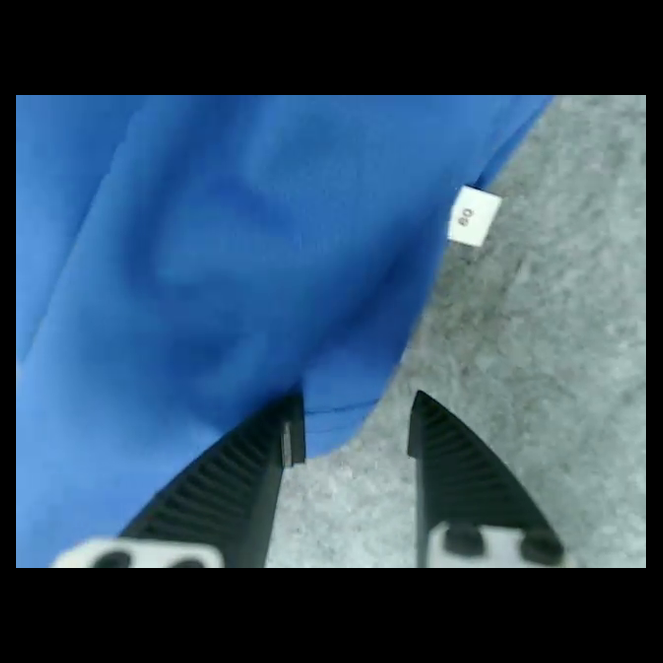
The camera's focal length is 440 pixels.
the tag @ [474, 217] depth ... 13.7 centimeters
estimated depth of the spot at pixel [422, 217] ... 12.3 centimeters
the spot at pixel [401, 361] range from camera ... 15.6 centimeters
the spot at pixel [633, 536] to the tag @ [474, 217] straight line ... 15.2 centimeters
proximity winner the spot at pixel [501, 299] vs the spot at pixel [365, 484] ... The spot at pixel [501, 299]
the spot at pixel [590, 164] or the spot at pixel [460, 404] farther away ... The spot at pixel [460, 404]
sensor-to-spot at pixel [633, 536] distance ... 18.2 centimeters
